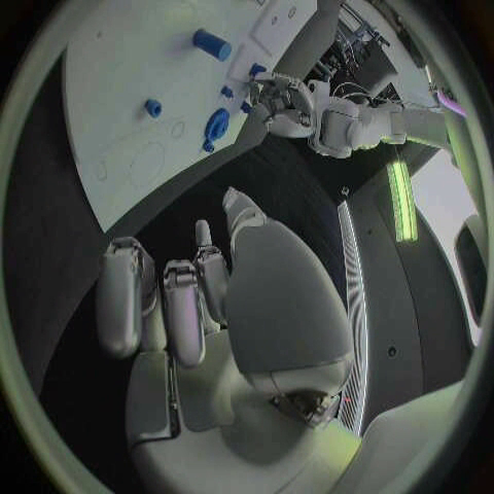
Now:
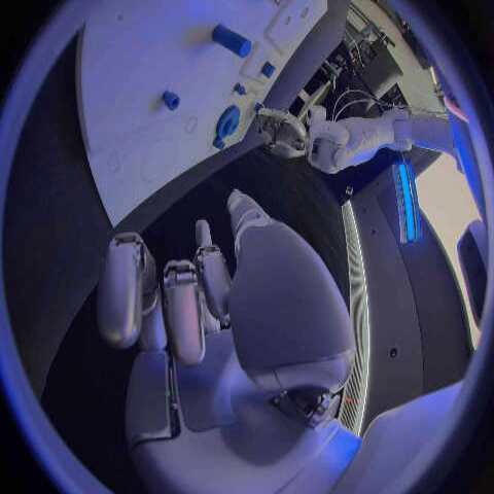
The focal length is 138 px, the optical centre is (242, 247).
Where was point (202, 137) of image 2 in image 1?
[190, 141]
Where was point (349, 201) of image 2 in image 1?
[345, 201]
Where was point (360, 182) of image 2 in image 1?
[356, 182]
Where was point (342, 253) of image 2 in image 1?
[339, 254]
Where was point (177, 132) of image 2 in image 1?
[164, 138]
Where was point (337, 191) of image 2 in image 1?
[332, 192]
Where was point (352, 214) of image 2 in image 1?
[348, 214]
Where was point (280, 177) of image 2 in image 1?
[275, 179]
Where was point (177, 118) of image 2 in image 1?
[162, 125]
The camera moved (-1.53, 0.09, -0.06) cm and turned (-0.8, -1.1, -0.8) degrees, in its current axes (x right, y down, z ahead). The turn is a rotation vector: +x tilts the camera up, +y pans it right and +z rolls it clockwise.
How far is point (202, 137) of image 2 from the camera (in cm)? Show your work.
Same point in image 1: (190, 141)
Lens distortion: too large to triangulate
Depth ≈ 21.4 cm
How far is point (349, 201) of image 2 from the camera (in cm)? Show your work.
Same point in image 1: (345, 201)
Lens distortion: too large to triangulate
Depth ≈ 216.0 cm
